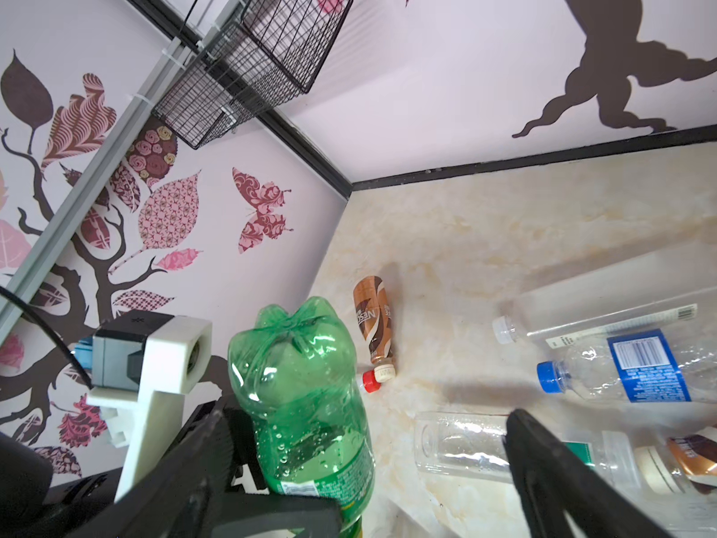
Query: Tell me: is the green bottle seen at [294, 355] closer to or farther from the camera than the brown-labelled bottle seen at [368, 294]?
Result: Closer.
Query: In image coordinates, is the blue label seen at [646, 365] located right or left of the brown-labelled bottle seen at [368, 294]?
Result: Right.
Query: Quick check: does the green bottle seen at [294, 355] need to move right to match the stationary gripper's horizontal position? Yes or no?
Result: Yes.
Query: relative to the camera, is the brown-labelled bottle seen at [368, 294] farther or closer than the blue label?
Result: Farther.
